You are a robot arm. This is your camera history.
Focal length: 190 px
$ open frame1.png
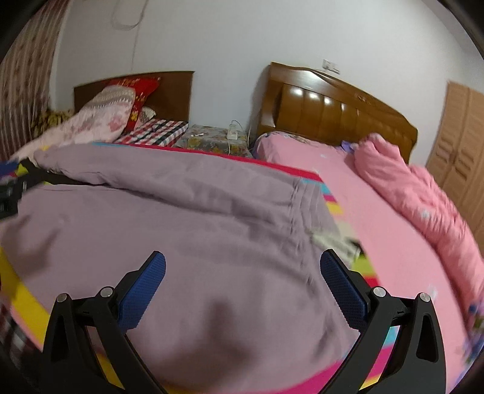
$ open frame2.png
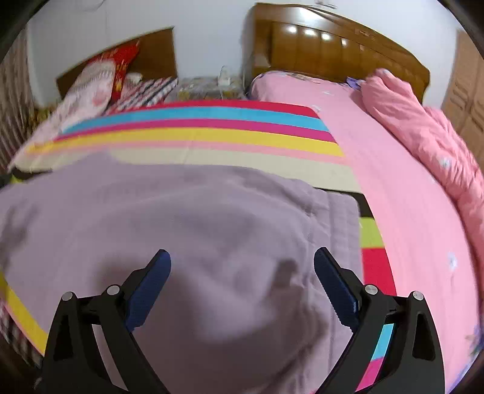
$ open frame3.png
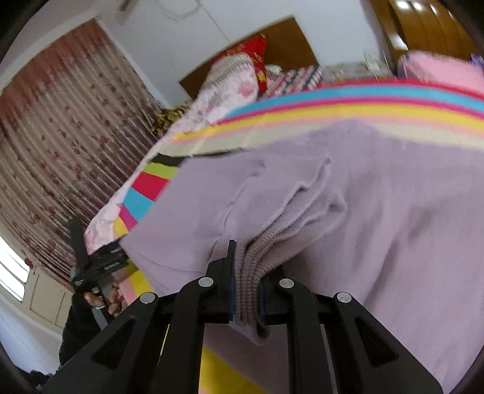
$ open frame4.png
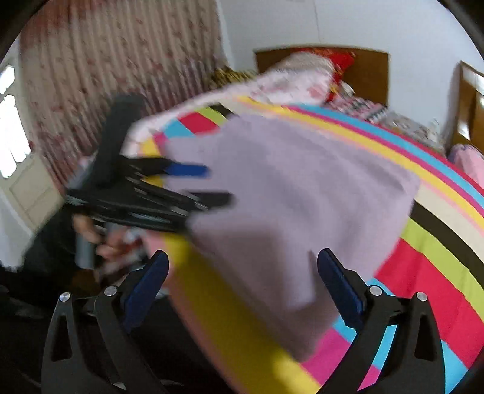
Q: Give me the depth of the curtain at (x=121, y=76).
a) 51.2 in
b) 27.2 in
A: a)
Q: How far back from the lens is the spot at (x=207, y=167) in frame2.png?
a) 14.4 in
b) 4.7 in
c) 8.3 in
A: c)
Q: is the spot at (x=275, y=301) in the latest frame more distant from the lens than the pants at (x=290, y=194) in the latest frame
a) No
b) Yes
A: a)
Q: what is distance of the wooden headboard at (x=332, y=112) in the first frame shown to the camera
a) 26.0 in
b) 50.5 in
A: b)
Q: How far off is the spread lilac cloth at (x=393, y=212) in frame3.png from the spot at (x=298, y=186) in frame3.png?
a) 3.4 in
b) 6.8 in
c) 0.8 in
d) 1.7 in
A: a)
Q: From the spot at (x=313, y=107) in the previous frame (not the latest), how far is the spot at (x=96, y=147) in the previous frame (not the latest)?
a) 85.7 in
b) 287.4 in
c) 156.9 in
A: a)
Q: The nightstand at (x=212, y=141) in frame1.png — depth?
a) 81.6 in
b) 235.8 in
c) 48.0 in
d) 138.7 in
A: c)
